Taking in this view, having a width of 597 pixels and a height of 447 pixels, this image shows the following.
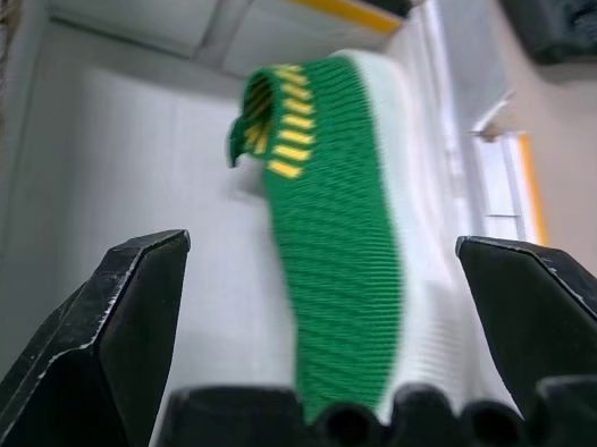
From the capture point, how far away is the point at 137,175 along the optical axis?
0.501ft

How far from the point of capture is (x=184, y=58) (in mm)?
173

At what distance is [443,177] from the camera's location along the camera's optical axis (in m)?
0.169

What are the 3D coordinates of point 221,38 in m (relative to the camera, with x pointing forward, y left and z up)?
(0.165, 0.028, 0.069)

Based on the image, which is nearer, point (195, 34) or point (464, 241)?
point (464, 241)

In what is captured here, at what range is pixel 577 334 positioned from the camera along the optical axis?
67 mm

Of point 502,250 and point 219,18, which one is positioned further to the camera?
point 219,18

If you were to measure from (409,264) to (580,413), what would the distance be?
0.086m

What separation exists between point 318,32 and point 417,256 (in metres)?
0.093

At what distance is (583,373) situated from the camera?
6.3 cm

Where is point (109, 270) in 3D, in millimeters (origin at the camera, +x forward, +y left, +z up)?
(72, 31, -8)

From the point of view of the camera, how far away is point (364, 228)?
0.139 m

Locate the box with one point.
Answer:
(191, 260)

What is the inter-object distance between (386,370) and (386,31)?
0.124 meters

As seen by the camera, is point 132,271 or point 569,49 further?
point 569,49

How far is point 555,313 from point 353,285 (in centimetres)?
6.7

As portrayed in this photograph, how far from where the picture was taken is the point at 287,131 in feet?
0.475

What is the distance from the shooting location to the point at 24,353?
0.059 meters
